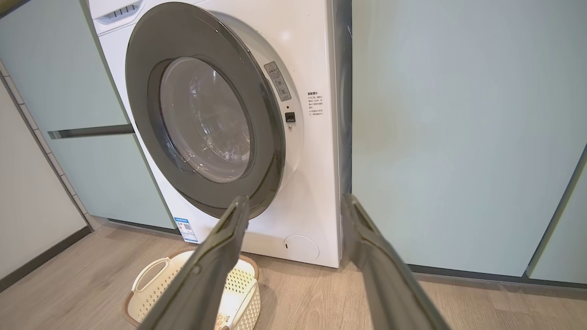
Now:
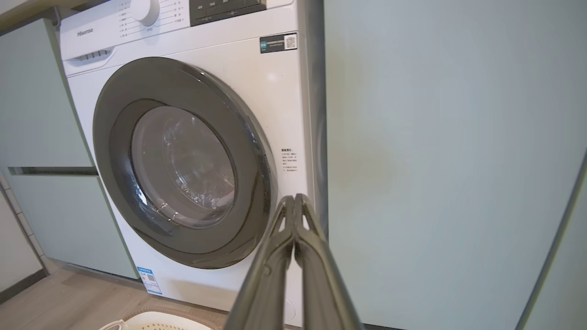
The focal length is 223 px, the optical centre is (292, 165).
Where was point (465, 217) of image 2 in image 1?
[487, 153]
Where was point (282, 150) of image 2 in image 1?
[309, 94]
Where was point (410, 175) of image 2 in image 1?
[434, 113]
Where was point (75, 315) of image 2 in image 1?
[121, 261]
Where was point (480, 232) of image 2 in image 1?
[501, 168]
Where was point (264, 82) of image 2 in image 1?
[290, 24]
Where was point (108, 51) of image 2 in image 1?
[136, 6]
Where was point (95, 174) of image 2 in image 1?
[130, 131]
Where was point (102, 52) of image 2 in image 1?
[130, 7]
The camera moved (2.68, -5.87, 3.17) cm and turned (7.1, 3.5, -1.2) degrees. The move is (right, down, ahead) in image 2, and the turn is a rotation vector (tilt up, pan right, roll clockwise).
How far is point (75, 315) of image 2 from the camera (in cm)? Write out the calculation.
In image 1: (121, 261)
Lens distortion: too large to triangulate
Depth by eye ≈ 73.0 cm
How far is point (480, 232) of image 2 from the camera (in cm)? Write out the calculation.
In image 1: (501, 168)
Lens distortion: too large to triangulate
Depth by eye ≈ 40.5 cm
